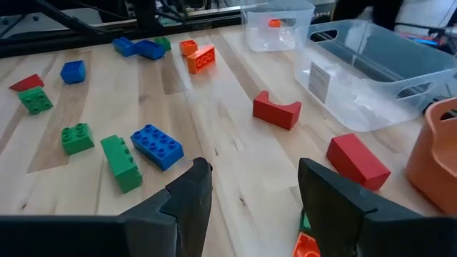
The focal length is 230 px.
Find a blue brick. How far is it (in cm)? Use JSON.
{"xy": [159, 147], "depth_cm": 27.6}
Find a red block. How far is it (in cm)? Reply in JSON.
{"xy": [355, 163], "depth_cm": 23.7}
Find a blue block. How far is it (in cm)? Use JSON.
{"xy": [72, 73], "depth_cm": 42.2}
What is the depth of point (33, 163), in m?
0.289
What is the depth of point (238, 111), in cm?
35.7
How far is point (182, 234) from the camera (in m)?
0.068
